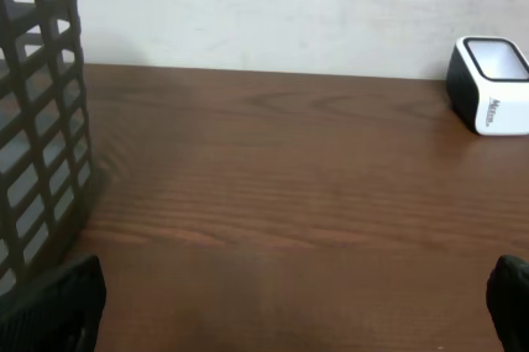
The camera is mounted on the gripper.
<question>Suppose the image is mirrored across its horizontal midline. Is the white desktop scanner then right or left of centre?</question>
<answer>right</answer>
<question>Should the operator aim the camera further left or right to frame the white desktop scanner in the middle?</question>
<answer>right</answer>
